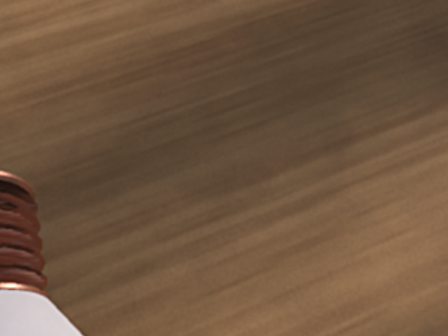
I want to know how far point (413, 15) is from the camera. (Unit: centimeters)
The depth is 22.2 cm.
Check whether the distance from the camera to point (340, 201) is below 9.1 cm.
No
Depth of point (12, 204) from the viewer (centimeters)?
Maybe 14.6 cm.
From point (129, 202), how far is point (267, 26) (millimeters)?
Best guess: 70 mm.
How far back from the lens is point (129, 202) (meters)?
It's about 0.186 m away.
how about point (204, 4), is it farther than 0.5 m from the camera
No
